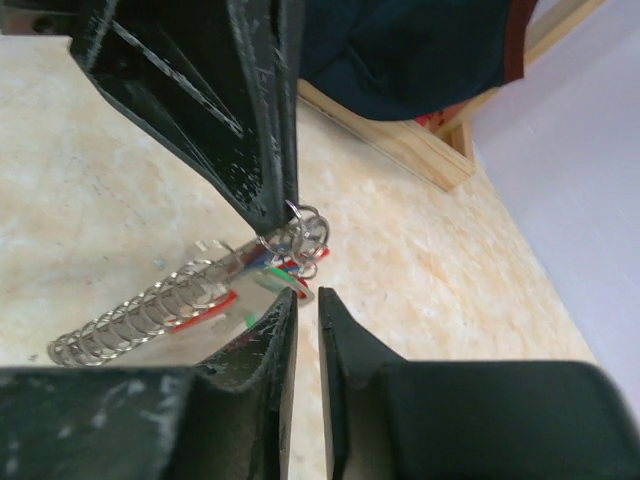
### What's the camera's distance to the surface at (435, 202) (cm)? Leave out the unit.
50.5

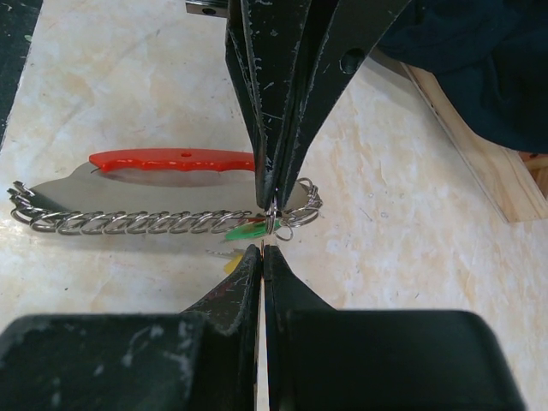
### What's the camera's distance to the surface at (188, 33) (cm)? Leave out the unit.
26.0

